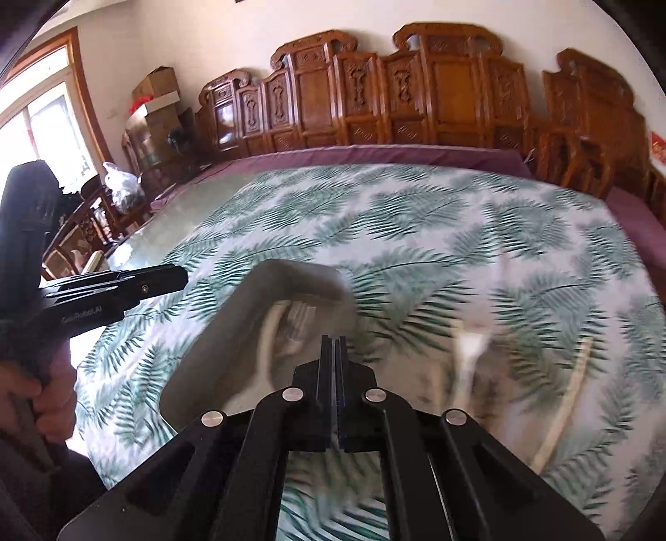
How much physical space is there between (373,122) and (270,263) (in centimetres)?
111.0

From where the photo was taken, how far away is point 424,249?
0.331m

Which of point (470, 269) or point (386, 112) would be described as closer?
point (470, 269)

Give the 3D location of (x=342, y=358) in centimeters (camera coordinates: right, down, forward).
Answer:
(0.4, 3.1, 10.0)

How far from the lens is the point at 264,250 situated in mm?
405

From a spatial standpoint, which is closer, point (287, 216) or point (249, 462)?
point (249, 462)

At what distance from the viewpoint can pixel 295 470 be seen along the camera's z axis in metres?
0.169

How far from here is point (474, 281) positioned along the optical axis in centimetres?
27.2

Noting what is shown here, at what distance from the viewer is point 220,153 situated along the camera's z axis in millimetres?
1560

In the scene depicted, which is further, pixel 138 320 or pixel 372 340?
pixel 138 320

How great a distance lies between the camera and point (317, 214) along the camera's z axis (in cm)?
45.5

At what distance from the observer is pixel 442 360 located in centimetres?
21.7

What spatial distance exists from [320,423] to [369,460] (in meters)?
0.141

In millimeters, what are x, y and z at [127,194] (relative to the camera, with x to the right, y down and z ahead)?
(-1457, -620, 1320)

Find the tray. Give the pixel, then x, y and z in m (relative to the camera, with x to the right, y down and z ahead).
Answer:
[267, 300], at (-0.079, 0.024, 0.305)

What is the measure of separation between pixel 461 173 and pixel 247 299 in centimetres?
50.9

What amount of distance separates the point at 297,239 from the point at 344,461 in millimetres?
325

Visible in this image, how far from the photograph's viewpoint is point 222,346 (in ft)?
0.827
